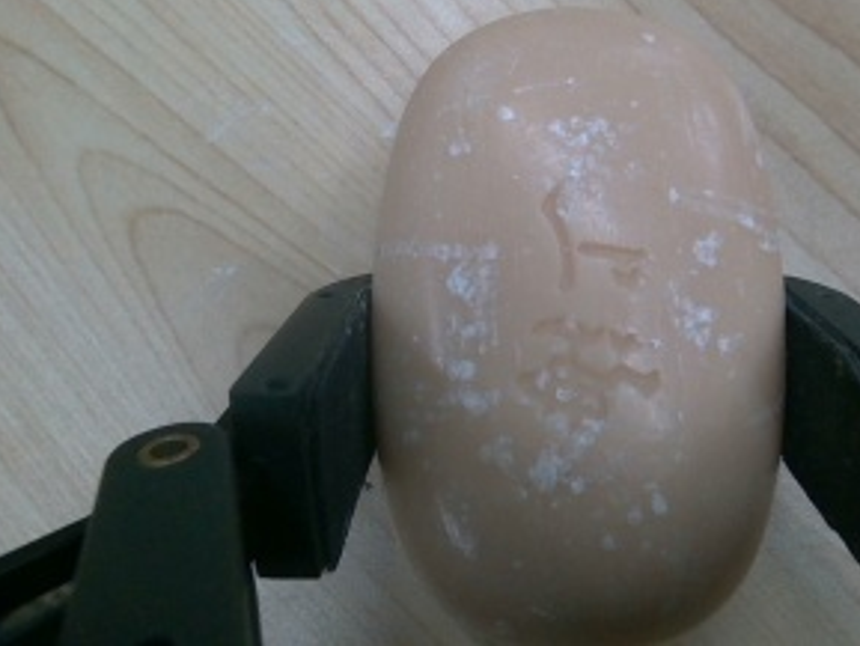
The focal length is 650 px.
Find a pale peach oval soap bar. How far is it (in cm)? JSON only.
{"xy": [578, 296], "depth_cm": 7.5}
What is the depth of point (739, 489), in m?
0.078
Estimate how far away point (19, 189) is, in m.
0.117
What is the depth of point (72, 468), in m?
0.112
